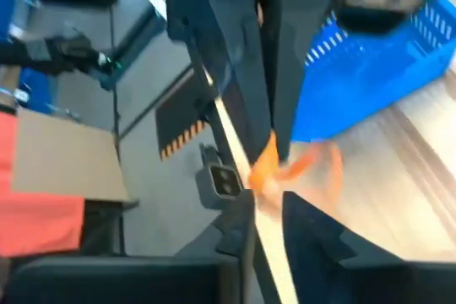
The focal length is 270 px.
**Question:** how far is the blue basket at (367, 70) in front of gripper along the direction its pointing
**Answer:** Around 7.3 inches.

**Question:** Lateral shift needed to align the end effector with the blue basket at (367, 70)?
**Answer:** Right 4.4 inches.

